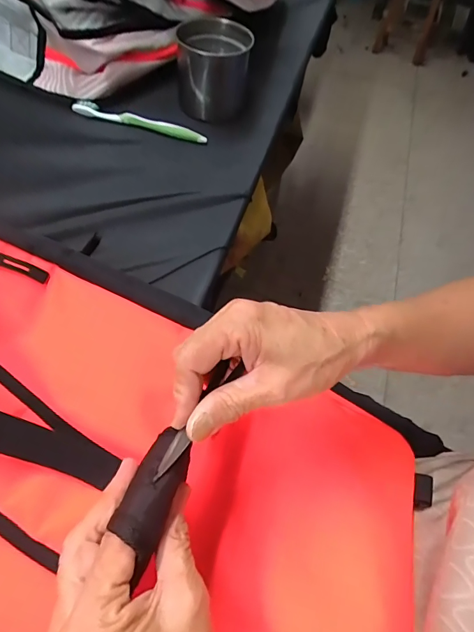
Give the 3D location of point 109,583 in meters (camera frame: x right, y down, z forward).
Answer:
(-0.061, 0.127, 0.191)

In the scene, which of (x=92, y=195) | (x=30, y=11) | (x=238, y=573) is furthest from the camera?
(x=30, y=11)

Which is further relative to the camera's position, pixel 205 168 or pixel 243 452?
pixel 205 168

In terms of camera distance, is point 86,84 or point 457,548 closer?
point 457,548

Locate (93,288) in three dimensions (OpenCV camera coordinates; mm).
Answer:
(-129, -25, 358)

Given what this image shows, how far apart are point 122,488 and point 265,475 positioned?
0.122m

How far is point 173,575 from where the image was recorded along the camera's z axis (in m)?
0.213

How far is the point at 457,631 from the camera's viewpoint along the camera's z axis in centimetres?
15.8

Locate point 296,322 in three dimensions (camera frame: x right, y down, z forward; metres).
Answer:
(0.036, 0.004, 0.239)

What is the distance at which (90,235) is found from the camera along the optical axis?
432mm

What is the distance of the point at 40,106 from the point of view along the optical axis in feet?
1.818

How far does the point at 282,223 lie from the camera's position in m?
1.415

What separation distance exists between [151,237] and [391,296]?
1.222 m

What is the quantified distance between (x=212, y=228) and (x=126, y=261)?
114 mm

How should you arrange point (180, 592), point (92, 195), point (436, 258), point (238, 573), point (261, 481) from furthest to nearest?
point (436, 258)
point (92, 195)
point (261, 481)
point (238, 573)
point (180, 592)

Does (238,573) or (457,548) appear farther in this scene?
(238,573)

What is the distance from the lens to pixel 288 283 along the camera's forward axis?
4.359 ft

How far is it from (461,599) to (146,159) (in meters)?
0.516

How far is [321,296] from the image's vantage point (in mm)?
1367

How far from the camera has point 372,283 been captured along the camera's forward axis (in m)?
1.453

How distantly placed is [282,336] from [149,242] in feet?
0.912

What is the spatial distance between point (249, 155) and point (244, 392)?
396mm

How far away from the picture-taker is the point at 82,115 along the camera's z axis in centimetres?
54.0
